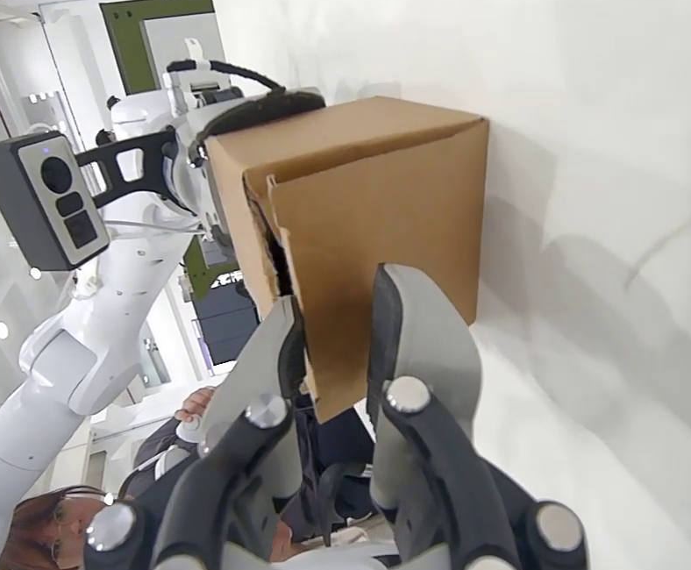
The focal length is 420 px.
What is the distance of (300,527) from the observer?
881mm

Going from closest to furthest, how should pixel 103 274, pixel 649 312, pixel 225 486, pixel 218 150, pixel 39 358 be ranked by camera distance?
pixel 225 486 < pixel 649 312 < pixel 218 150 < pixel 103 274 < pixel 39 358

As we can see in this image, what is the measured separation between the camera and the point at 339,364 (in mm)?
142

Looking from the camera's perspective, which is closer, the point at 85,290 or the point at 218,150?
the point at 218,150

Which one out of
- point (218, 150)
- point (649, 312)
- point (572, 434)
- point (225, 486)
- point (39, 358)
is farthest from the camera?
point (39, 358)

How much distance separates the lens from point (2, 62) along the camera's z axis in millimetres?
6062

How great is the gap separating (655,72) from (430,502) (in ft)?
0.306

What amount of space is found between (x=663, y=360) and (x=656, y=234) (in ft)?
0.099

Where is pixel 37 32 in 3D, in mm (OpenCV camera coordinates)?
(-4545, -3725, 5986)

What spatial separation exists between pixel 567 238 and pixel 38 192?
0.744 feet

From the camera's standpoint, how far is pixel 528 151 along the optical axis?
0.385ft

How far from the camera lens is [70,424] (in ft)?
1.603

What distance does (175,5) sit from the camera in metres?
0.845

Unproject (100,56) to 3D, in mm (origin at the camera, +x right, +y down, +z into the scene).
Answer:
(-3600, -3343, 6049)

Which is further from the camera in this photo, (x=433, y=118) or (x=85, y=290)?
(x=85, y=290)

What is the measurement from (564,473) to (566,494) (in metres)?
0.010

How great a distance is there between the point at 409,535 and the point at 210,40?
3.613 feet

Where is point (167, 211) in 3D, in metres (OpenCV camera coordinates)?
(-0.144, -0.059, 0.336)

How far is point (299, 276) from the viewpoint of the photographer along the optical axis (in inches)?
4.80

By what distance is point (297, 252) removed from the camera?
0.119 m

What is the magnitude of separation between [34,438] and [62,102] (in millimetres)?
7774

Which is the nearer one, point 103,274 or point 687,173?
point 687,173

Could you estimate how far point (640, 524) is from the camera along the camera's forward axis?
0.363 ft
